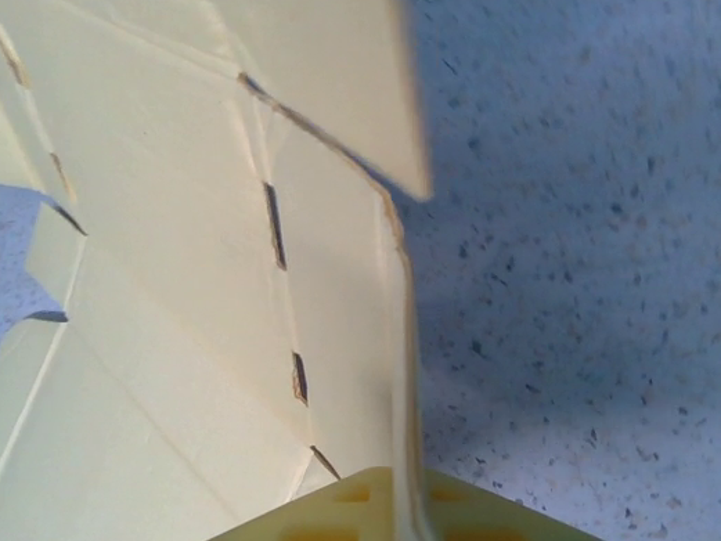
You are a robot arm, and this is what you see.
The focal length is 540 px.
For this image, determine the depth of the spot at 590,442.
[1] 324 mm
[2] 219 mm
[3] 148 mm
3
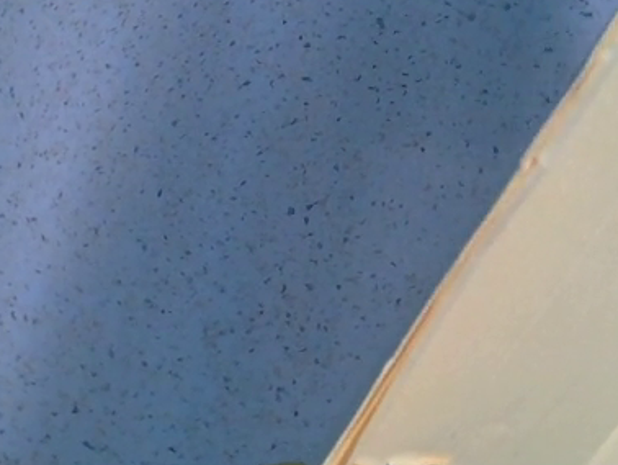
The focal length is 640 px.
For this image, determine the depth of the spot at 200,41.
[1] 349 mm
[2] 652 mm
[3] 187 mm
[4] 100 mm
1
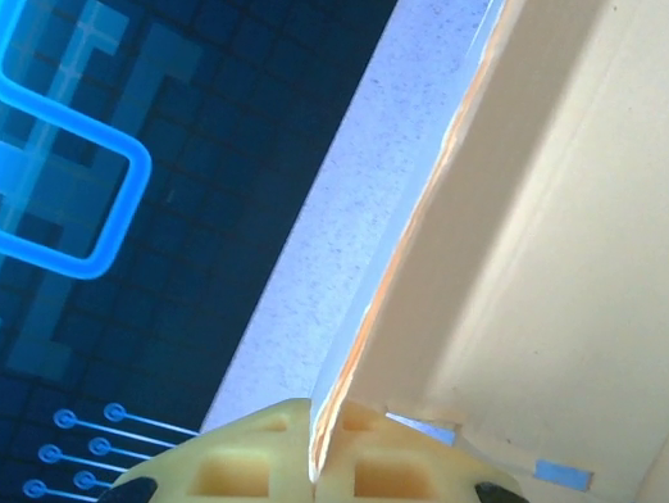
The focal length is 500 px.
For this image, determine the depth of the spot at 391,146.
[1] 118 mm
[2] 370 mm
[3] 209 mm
2
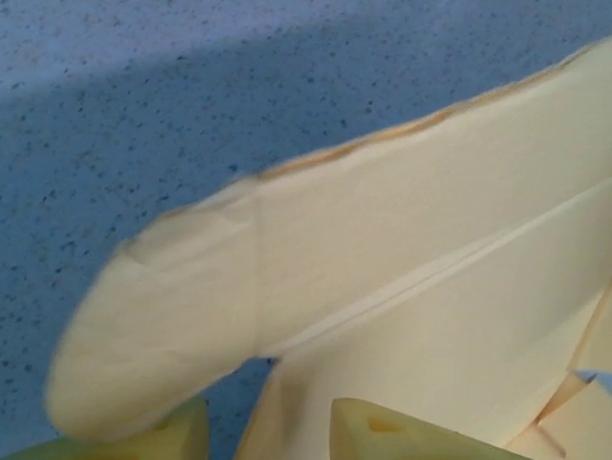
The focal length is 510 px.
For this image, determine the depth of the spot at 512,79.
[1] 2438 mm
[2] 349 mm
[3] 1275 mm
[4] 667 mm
2
